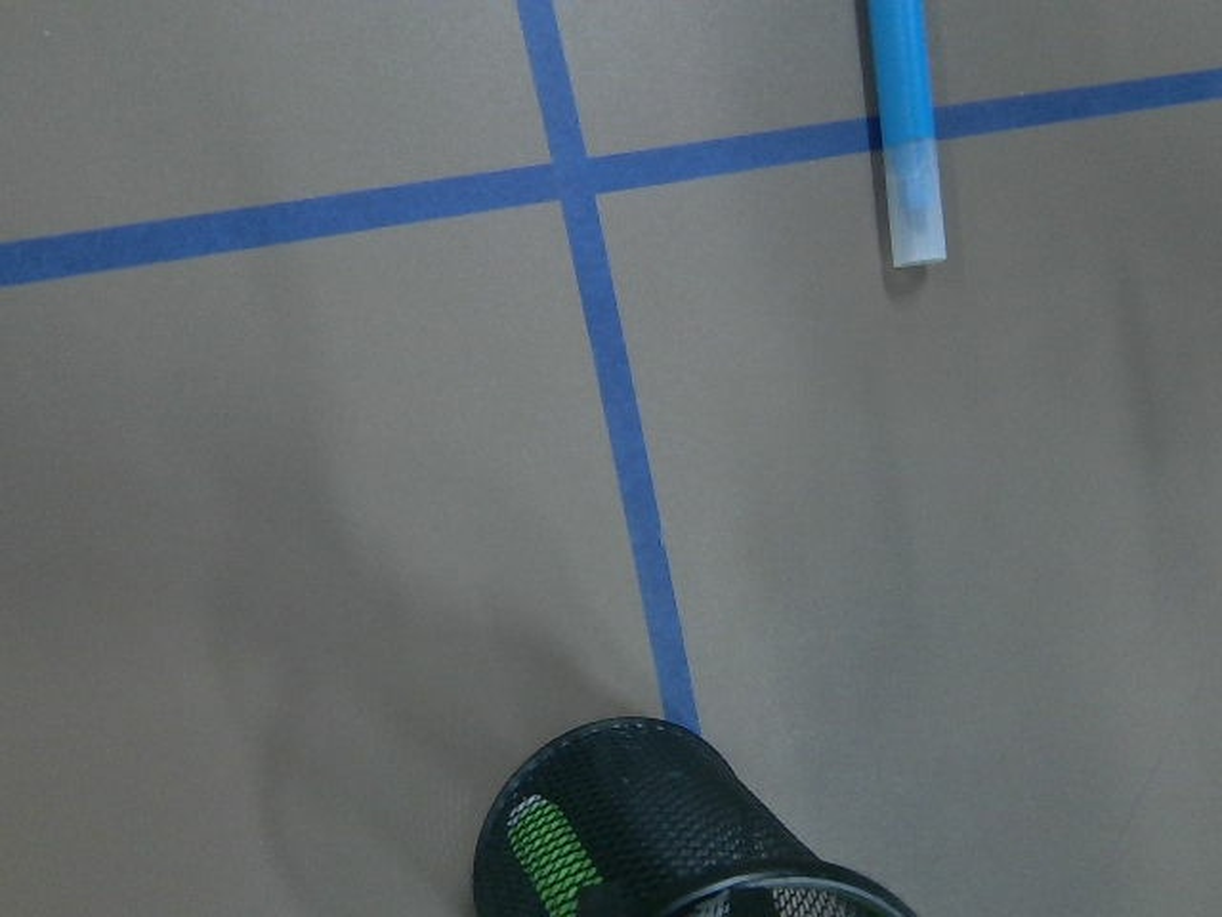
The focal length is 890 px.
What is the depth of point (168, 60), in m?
0.214
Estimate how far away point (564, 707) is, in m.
0.248
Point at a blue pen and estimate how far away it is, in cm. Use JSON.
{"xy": [909, 104], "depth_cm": 25.6}
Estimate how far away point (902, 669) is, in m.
0.277
